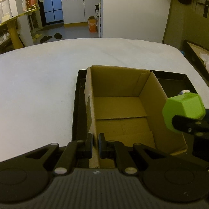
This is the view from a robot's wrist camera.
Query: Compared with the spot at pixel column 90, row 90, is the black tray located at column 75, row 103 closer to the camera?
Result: No.
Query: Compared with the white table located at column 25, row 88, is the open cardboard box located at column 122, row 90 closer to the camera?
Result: Yes.
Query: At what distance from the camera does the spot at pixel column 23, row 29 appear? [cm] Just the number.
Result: 116.1
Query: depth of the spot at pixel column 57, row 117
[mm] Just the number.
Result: 288
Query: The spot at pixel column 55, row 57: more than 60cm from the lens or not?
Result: No.
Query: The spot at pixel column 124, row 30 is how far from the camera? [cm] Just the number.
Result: 139.0
